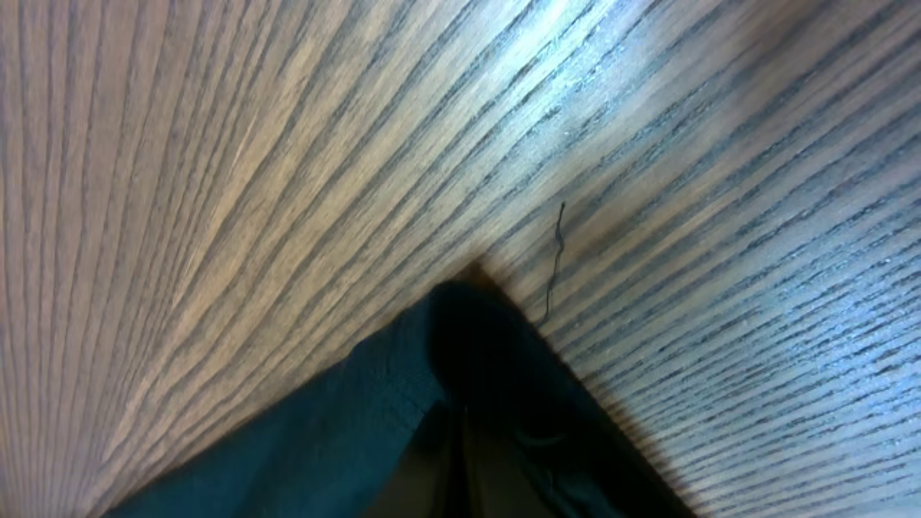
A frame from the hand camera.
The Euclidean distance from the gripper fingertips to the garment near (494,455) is 2.8 cm.
